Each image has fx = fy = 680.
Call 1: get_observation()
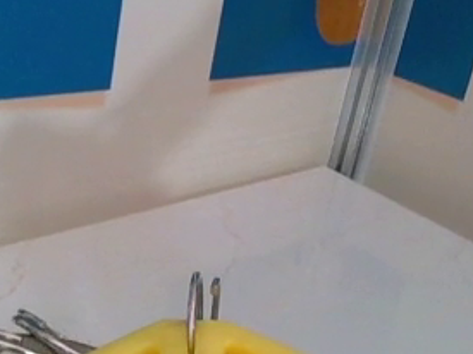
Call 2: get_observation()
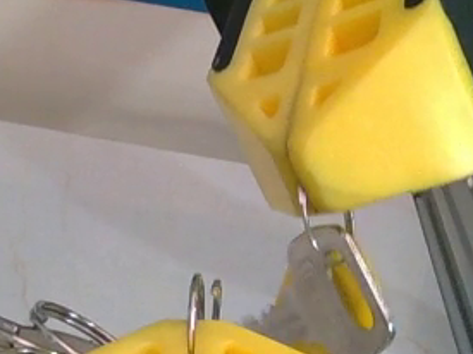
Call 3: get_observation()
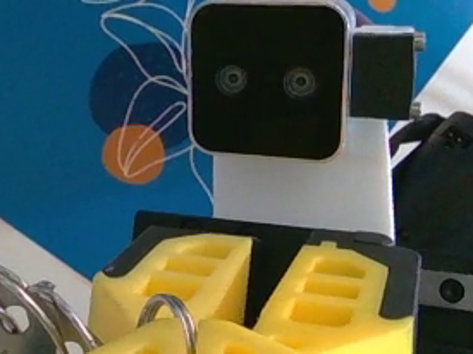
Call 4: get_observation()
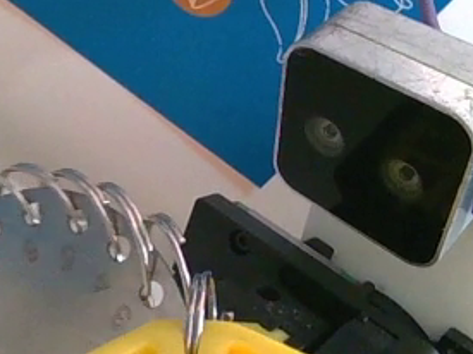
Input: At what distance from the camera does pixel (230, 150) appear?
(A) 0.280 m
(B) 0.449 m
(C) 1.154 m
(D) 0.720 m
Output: D
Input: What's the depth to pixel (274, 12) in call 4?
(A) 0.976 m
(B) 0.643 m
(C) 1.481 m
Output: B
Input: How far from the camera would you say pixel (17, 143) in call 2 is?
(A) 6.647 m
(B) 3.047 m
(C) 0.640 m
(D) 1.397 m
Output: C
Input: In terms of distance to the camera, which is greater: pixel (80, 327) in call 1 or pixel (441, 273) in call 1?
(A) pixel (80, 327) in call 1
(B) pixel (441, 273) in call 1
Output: B
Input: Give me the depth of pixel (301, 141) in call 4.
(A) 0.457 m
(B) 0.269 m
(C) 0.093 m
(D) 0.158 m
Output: D
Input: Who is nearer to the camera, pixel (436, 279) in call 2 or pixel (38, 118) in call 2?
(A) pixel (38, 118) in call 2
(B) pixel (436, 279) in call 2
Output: B
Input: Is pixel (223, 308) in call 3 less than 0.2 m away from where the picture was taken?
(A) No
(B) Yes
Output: B
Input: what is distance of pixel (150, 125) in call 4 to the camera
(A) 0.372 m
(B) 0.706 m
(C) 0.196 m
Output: B
